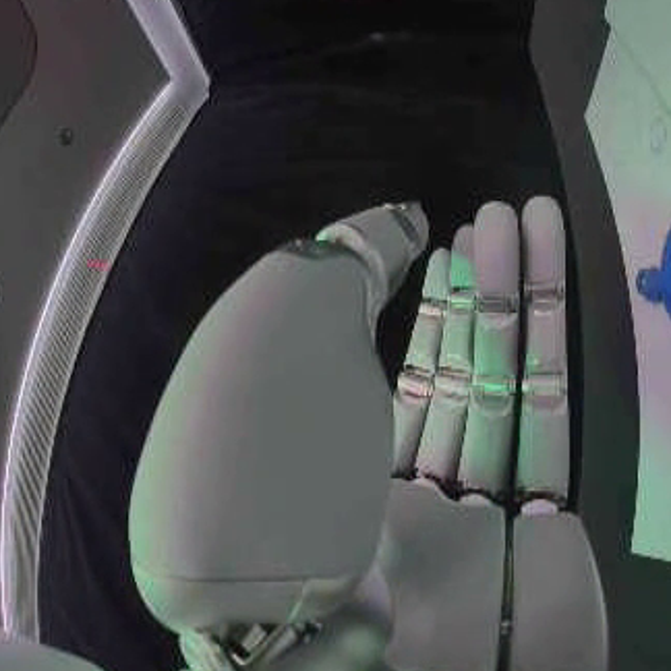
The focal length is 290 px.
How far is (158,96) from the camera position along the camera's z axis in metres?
1.29

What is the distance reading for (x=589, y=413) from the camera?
0.780 ft

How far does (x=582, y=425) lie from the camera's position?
0.24 metres

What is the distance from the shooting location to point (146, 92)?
4.088 feet

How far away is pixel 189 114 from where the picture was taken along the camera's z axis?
53.68 inches
